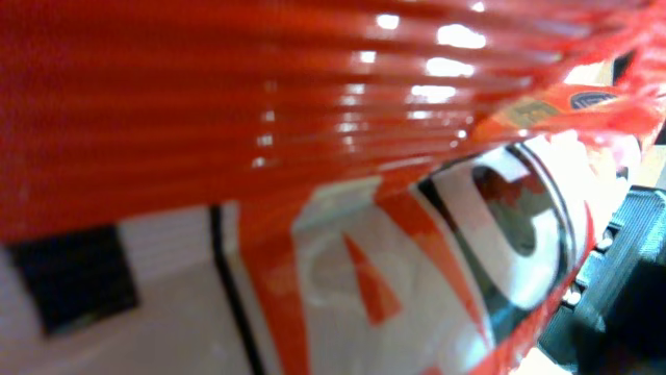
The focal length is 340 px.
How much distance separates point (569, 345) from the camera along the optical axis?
11.3 centimetres

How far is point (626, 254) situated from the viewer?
0.108m

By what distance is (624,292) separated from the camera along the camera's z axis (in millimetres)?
106

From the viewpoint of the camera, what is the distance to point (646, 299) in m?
0.104

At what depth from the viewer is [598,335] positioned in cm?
11.0

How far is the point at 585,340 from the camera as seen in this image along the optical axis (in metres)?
0.111

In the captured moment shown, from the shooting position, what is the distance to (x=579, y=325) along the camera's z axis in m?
0.112

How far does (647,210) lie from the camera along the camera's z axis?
0.107 m

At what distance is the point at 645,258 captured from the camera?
10.4 centimetres
